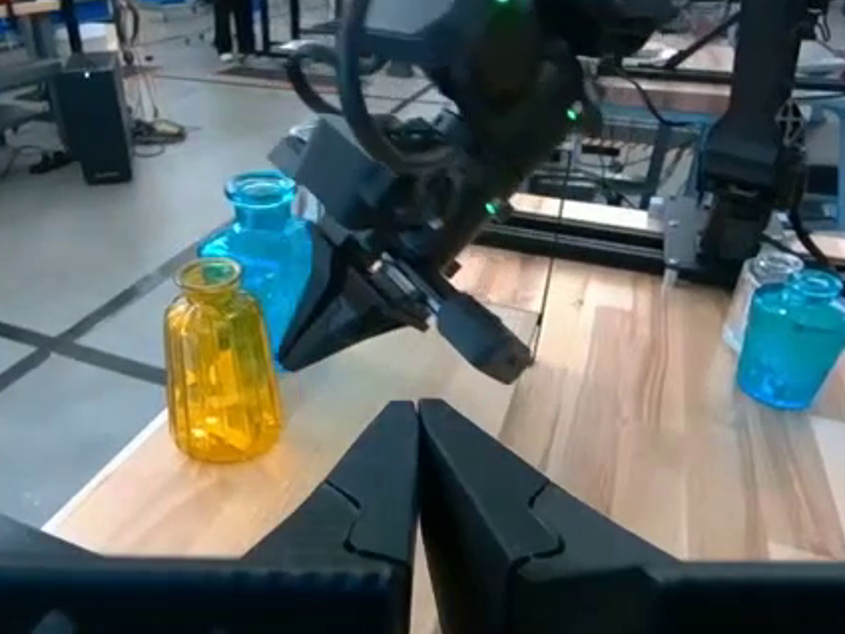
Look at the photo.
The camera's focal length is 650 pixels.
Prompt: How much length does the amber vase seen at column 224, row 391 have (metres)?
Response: 0.118 metres

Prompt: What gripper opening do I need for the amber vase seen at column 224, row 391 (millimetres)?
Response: 57 millimetres

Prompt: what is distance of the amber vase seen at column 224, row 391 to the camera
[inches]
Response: 14.1 inches

